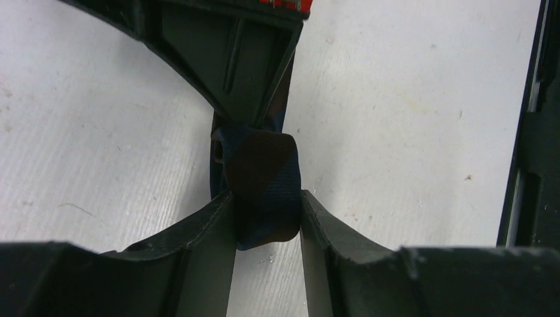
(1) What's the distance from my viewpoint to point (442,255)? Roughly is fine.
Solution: 3 cm
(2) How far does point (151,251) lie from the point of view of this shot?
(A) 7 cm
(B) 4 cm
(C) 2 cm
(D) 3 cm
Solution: A
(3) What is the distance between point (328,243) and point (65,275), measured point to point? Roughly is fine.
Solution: 6 cm
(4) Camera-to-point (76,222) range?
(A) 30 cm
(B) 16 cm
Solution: B
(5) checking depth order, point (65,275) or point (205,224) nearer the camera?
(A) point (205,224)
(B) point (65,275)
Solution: B
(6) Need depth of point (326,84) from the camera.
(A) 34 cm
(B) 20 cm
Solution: B
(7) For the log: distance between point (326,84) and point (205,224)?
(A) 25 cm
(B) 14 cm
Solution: B
